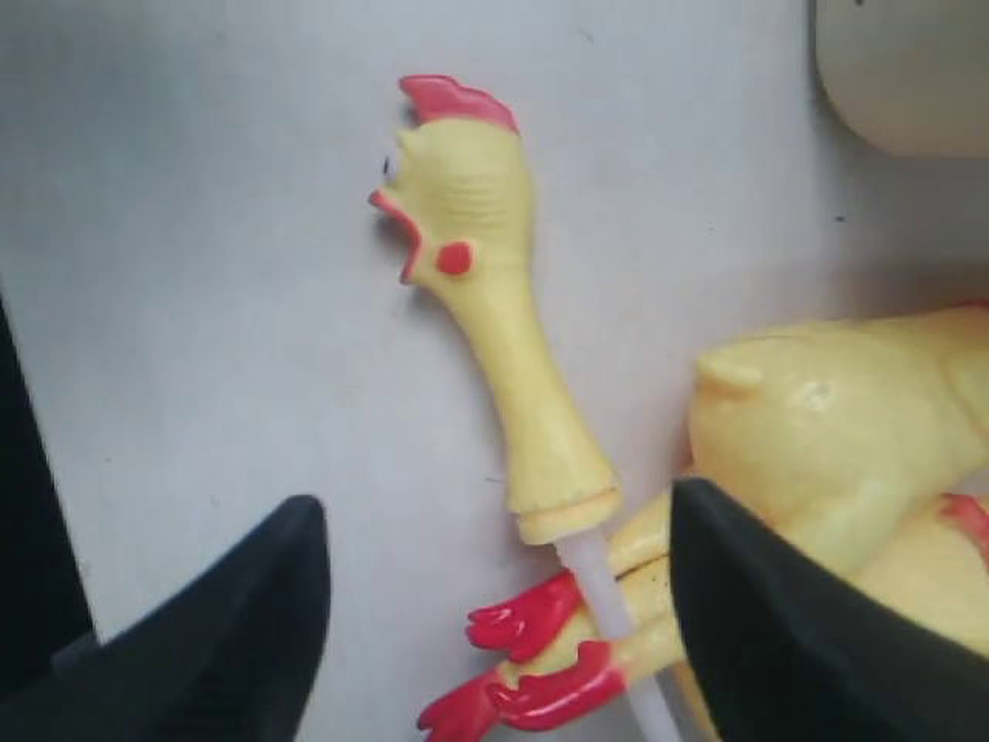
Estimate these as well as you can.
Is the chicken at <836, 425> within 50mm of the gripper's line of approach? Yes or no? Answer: no
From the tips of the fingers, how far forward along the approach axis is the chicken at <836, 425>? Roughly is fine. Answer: 11cm
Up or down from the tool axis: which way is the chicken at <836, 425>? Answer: down
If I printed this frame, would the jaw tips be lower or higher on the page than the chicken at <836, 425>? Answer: lower
